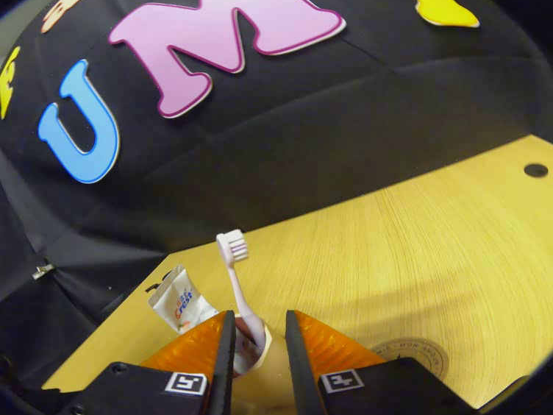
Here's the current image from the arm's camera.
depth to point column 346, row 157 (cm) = 38
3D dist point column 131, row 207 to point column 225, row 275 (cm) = 32
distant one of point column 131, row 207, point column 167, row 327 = point column 131, row 207
